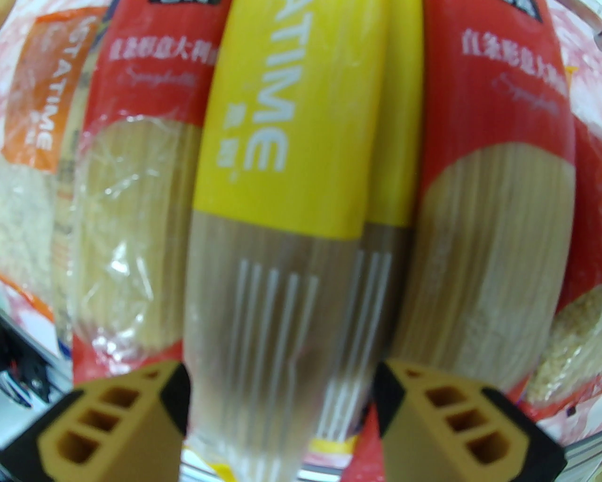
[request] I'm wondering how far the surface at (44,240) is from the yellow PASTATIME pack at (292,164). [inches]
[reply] 8.2 in
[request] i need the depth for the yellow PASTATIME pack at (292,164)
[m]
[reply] 0.085 m
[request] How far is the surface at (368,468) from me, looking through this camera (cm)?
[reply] 11.4 cm
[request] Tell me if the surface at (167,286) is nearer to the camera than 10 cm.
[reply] no
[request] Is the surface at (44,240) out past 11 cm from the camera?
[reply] yes
